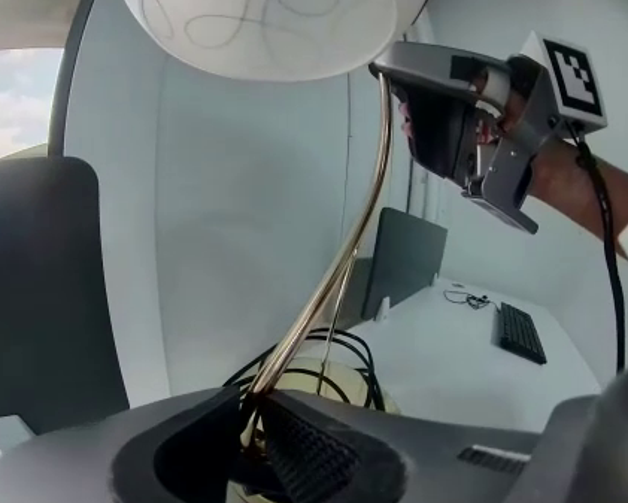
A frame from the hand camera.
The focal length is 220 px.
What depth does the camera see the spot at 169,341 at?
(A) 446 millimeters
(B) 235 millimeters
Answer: B
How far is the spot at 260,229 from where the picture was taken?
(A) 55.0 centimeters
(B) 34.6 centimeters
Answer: B
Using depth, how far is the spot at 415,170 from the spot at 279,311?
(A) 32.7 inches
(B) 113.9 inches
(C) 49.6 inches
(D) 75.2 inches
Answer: A
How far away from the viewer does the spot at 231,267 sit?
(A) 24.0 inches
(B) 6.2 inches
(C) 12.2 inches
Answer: C
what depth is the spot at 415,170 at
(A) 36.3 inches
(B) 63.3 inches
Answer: A
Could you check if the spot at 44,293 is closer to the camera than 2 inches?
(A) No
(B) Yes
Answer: A
